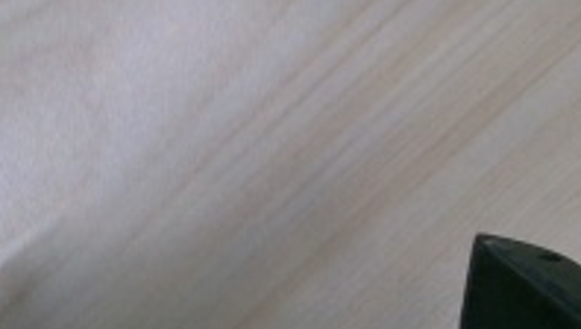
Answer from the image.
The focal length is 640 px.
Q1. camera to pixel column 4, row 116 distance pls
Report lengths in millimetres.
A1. 117 mm

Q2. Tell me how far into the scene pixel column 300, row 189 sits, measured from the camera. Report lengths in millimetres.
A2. 134 mm

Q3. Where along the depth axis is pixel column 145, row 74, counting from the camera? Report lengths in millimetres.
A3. 127 mm

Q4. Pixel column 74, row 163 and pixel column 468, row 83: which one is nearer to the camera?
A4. Pixel column 74, row 163

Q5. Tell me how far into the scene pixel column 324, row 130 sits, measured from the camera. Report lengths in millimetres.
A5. 138 mm

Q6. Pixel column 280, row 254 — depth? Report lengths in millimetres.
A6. 131 mm

